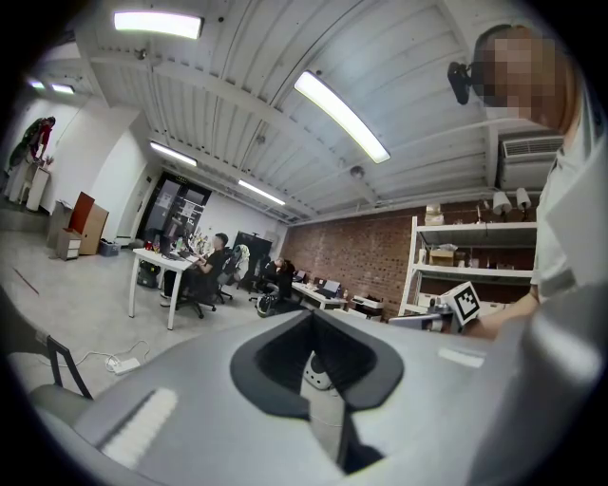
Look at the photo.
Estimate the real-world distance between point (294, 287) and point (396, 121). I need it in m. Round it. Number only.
3.0
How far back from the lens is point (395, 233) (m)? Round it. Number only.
2.2
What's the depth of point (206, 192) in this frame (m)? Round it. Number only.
3.8
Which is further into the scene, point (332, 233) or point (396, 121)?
point (332, 233)
